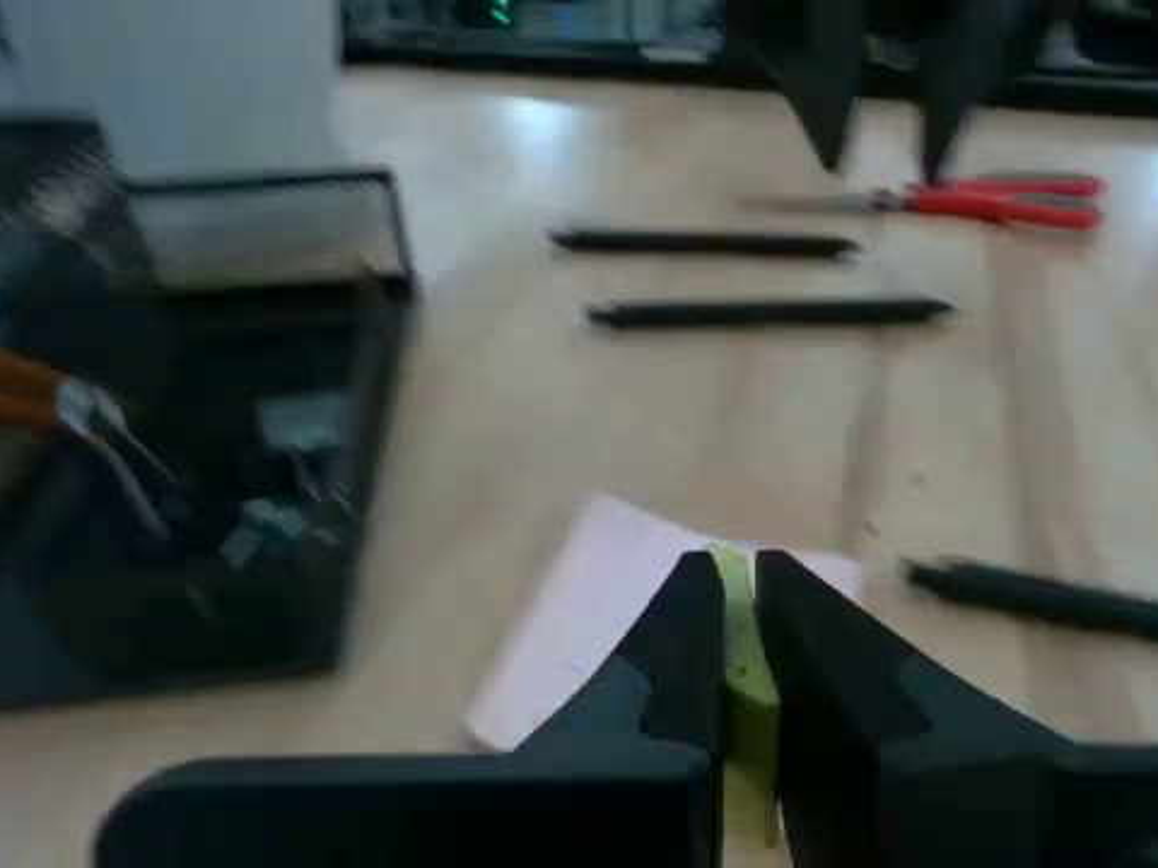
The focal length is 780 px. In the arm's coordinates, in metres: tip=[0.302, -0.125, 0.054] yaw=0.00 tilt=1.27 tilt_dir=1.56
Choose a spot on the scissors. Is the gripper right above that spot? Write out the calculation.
Scissors: at (1012, 196)
Spot straight below the gripper: (689, 824)
Gap right in the image ~ 0.175 m
Gap up in the image ~ 0.320 m
Image right, in the arm's axes = (cos(yaw), sin(yaw)) = (cos(0.00), sin(0.00)) = (1.000, 0.000)
Image up, in the arm's axes = (-sin(yaw), cos(yaw)) = (0.000, 1.000)
Move = gap right * image right + gap up * image up = 0.175 * (1.000, 0.000) + 0.320 * (0.000, 1.000) = (0.175, 0.320) m
Goal = tip + move = (0.302, -0.125) + (0.175, 0.320) = (0.477, 0.195) m
Length of the move = sqrt(0.175**2 + 0.320**2) = 0.365 m
Lined up (within 0.02 m)? 0.365 >= 0.02, so no
